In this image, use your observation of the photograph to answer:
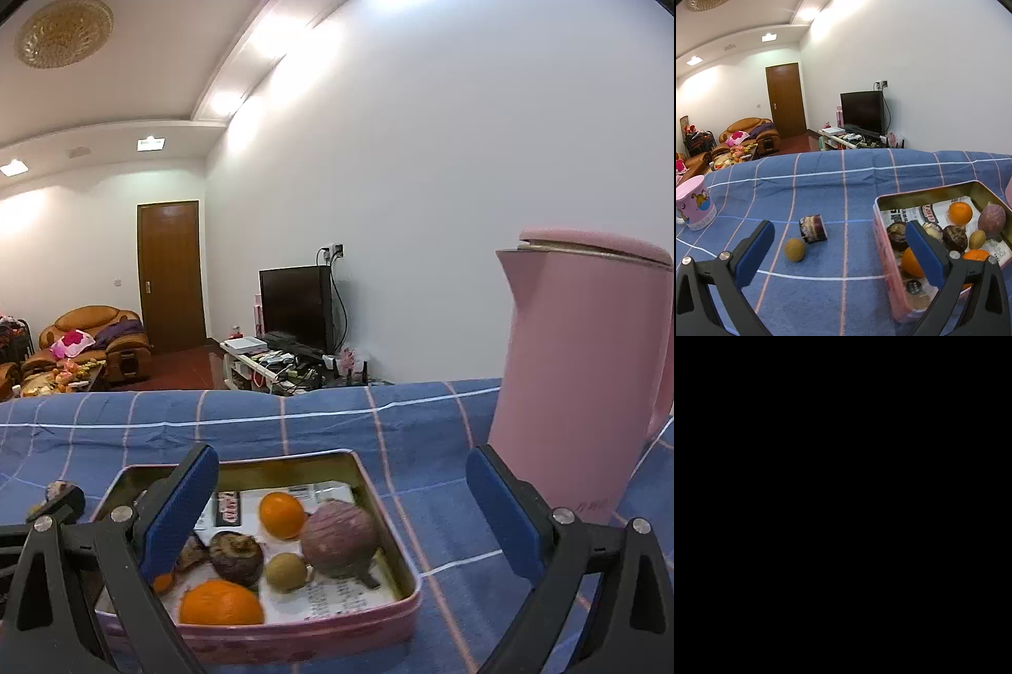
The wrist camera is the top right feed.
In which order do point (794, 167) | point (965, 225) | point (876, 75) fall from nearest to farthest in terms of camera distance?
point (965, 225) < point (794, 167) < point (876, 75)

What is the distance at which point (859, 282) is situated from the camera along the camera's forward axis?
0.135 m

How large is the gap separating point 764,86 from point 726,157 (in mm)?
2694

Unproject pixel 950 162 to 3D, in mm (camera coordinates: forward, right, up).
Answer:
(259, 208, 15)

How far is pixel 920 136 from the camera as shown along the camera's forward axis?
124.7 centimetres

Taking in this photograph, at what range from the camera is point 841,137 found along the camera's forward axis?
1.898 m

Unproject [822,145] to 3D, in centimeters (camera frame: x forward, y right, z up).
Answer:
(257.3, -36.1, 37.7)

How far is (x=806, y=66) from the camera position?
3.280m

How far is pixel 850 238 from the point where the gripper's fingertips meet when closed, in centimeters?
8.5

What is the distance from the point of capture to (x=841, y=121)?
7.421 ft

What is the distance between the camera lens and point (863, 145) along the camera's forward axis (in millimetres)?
1502

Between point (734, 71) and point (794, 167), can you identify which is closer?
point (794, 167)

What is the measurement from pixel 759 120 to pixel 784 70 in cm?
152.9

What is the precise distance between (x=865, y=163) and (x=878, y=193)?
0.058 meters

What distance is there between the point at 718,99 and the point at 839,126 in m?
3.329

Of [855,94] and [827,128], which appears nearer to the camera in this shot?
[855,94]

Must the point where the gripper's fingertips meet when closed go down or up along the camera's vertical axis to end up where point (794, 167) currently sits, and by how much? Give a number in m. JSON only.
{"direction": "up", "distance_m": 0.044}

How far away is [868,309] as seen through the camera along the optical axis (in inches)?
4.14

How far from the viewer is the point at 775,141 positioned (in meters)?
2.987

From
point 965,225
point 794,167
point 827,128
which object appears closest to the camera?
point 965,225

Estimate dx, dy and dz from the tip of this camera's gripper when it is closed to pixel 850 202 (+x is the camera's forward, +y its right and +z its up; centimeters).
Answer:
(12.2, 1.4, -1.4)

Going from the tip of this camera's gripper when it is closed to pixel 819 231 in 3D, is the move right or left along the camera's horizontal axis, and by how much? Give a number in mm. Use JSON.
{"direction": "left", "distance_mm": 26}

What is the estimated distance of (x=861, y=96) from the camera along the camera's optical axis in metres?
1.597

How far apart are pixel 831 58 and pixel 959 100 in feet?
7.187

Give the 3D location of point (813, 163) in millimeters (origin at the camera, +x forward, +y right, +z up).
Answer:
(289, -57, 8)

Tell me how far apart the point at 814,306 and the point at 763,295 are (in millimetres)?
60

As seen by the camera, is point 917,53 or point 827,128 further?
point 827,128
